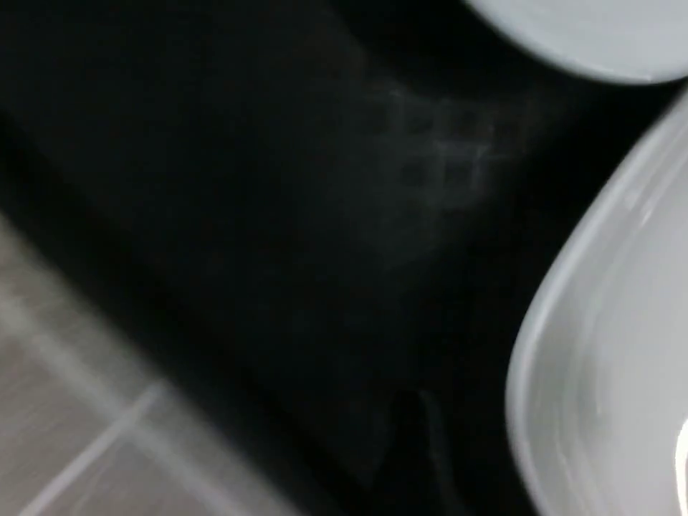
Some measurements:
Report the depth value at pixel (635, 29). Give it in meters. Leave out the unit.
0.135

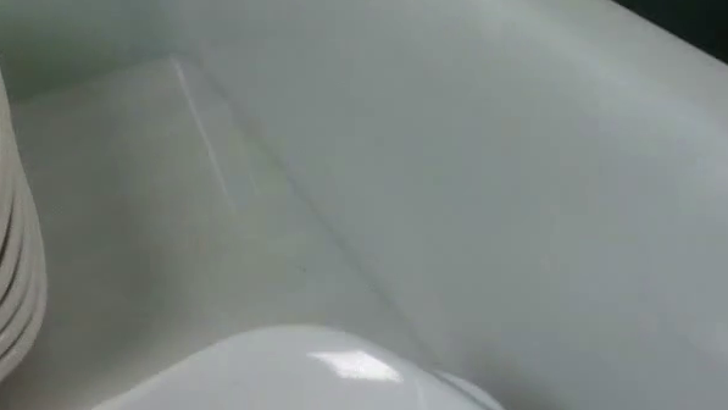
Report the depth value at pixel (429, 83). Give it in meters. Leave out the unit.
0.307

